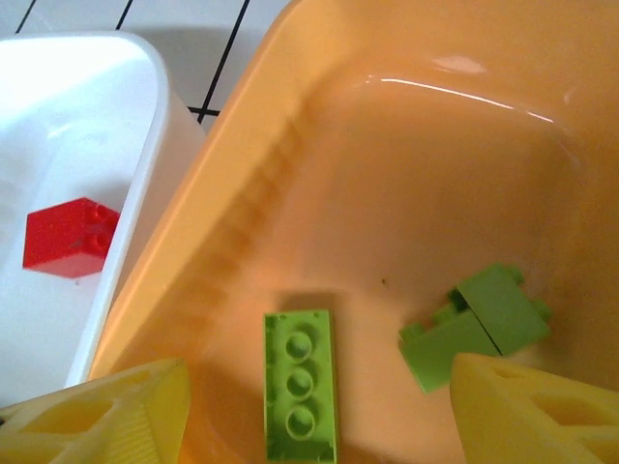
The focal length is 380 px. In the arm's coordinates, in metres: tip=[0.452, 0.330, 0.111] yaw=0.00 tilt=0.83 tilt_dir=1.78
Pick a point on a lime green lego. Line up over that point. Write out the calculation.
Lime green lego: pixel (300, 385)
Where the gripper would land: (360, 375)
Gap right in the picture: about -0.026 m
Gap up in the picture: about -0.004 m
Picture right, in the arm's axes = (cos(yaw), sin(yaw)) = (cos(0.00), sin(0.00)) = (1.000, 0.000)
Picture up, in the arm's axes = (-sin(yaw), cos(yaw)) = (0.000, 1.000)
Move = gap right * picture right + gap up * picture up = -0.026 * (1.000, 0.000) + (-0.004) * (0.000, 1.000) = (-0.026, -0.004) m
New position = tip + move = (0.452, 0.330) + (-0.026, -0.004) = (0.426, 0.326) m
Distance to move = sqrt((-0.026)^2 + (-0.004)^2) = 0.026 m
Already lined up (within 0.02 m)? 0.026 >= 0.02, so no
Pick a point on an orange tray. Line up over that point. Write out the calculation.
Orange tray: pixel (387, 145)
Where the gripper would land: (360, 375)
Gap right in the picture: about 0.021 m
Gap up in the picture: about 0.116 m
Picture right, in the arm's axes = (cos(yaw), sin(yaw)) = (cos(0.00), sin(0.00)) = (1.000, 0.000)
Picture up, in the arm's axes = (-sin(yaw), cos(yaw)) = (0.000, 1.000)
Move = gap right * picture right + gap up * picture up = 0.021 * (1.000, 0.000) + 0.116 * (0.000, 1.000) = (0.021, 0.116) m
New position = tip + move = (0.452, 0.330) + (0.021, 0.116) = (0.473, 0.446) m
Distance to move = sqrt(0.021^2 + 0.116^2) = 0.118 m
Already lined up (within 0.02 m)? 0.118 >= 0.02, so no
